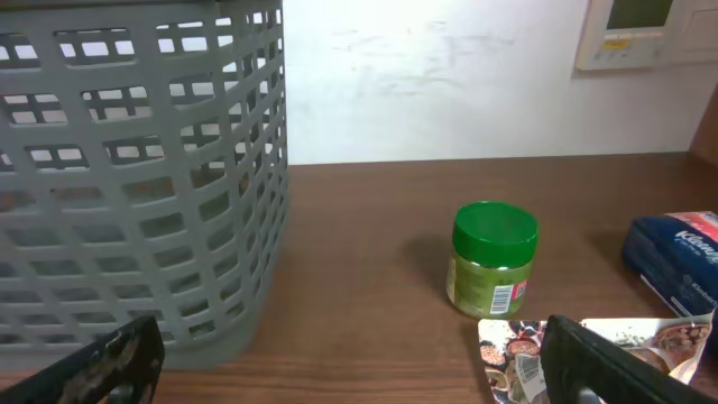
10 cm: is the green-lidded jar at (491, 257) farther than that from the camera? Write 1 for yes and 0 for no. 1
34 cm: is the spot at pixel (153, 167) farther than that from the camera? Write 1 for yes and 0 for no. 0
10 cm: is the spot at pixel (95, 281) farther than that from the camera? Write 1 for yes and 0 for no. 1
19 cm: is the blue tissue pack at (672, 265) farther than that from the camera? Write 1 for yes and 0 for no. 1
20 cm: is the spot at pixel (379, 98) farther than that from the camera? Write 1 for yes and 0 for no. 1
52 cm: is the spot at pixel (609, 328) farther than that from the camera? Write 1 for yes and 0 for no. 0
Could you check which is nearer to the camera, the spot at pixel (341, 251) or the spot at pixel (542, 320)? spot at pixel (542, 320)
